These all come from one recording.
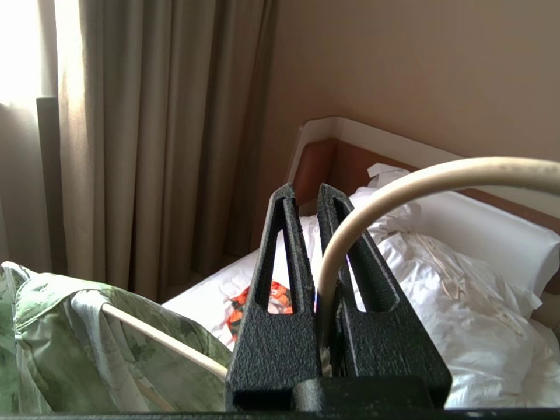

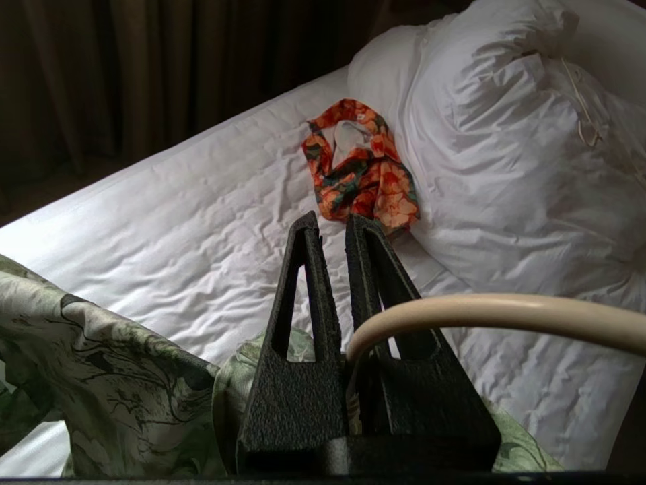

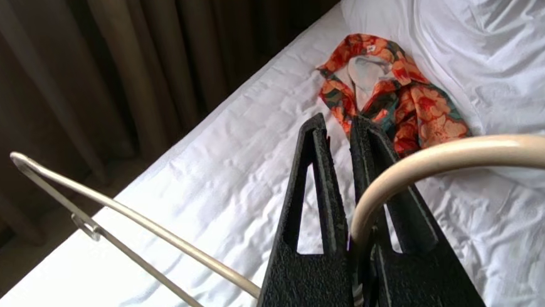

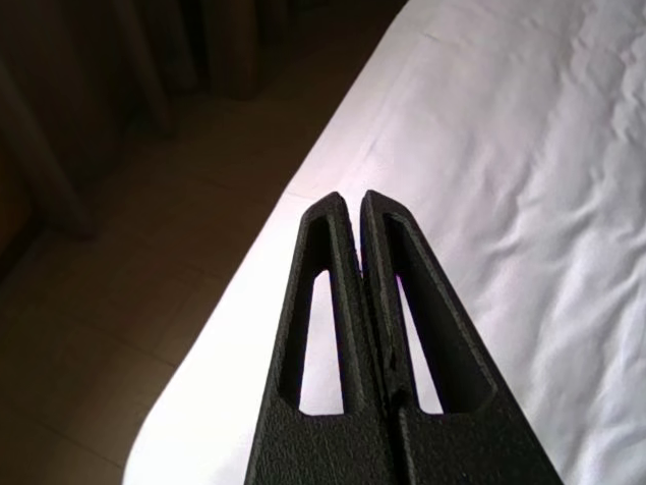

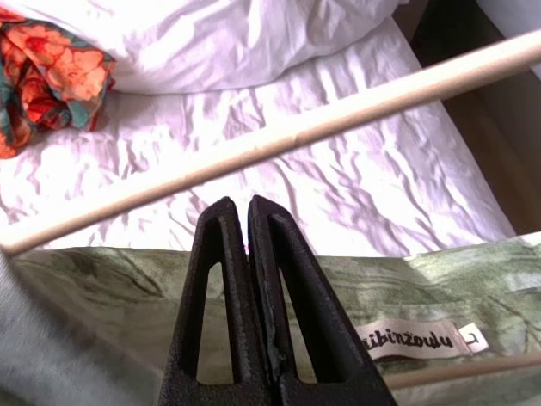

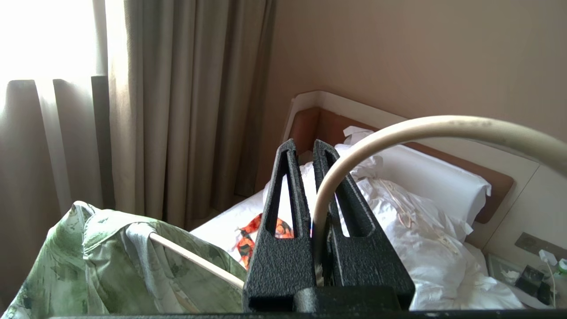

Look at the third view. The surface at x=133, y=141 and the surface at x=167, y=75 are 0.39 metres apart.
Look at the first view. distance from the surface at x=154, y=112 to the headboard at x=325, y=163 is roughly 0.81 metres
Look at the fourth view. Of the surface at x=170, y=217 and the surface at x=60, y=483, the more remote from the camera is the surface at x=170, y=217.
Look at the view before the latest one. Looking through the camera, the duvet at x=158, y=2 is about 0.87 metres away.
